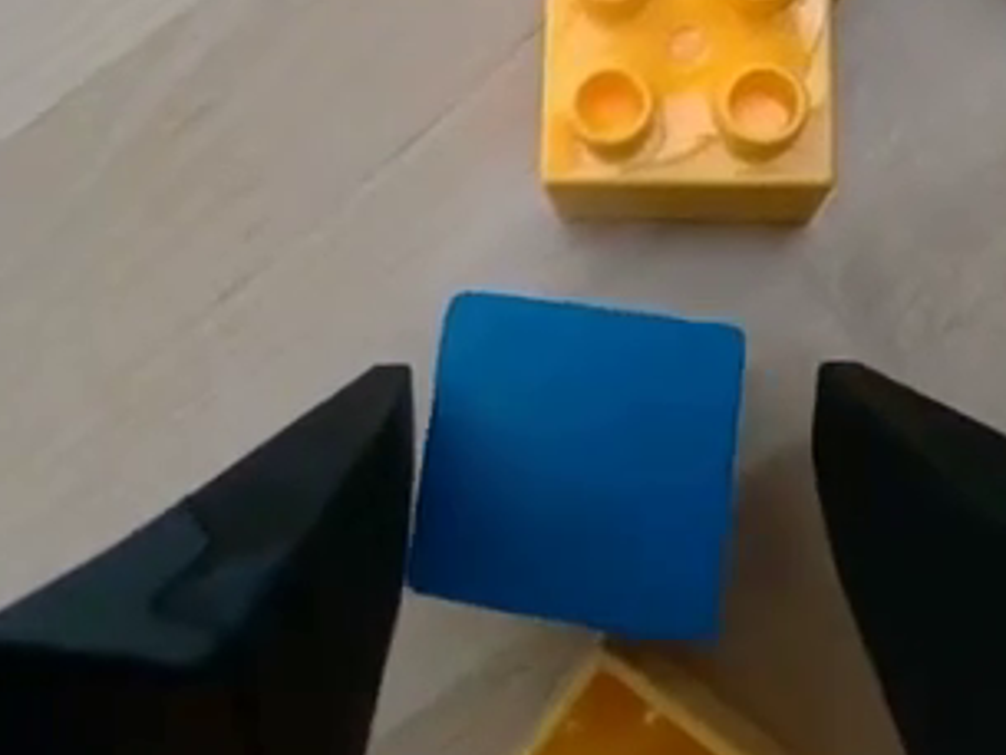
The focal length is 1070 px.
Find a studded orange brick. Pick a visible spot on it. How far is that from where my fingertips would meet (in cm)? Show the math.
Where the fingertips would meet: at (642, 415), depth: about 10.9 cm
Studded orange brick: at (684, 34), depth: about 12.1 cm
Forward = object depth - fingertip depth = 12.1 - 10.9 = 1.2 cm
Right of the fingertips: about 0.6 cm
Down from the fingertips: about -4.1 cm
Total distance = sqrt(forward^2 + right^2 + down^2) = sqrt(1.2^2 + 0.6^2 + (-4.1)^2) = 4.3 cm
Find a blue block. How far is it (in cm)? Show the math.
Position in the image: (575, 492)
Opposite edges: (560, 617), (603, 310)
Size in pixels = sqrt((603 - 560)^2 + (617 - 310)^2) = 310 px
True size: about 2.9 cm
Depth = focal length * true size / size in pixels = 1070 * 2.9 / 310 = 10.0 cm
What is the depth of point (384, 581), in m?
0.088
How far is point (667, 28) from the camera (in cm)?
12.1
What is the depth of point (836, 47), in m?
0.140
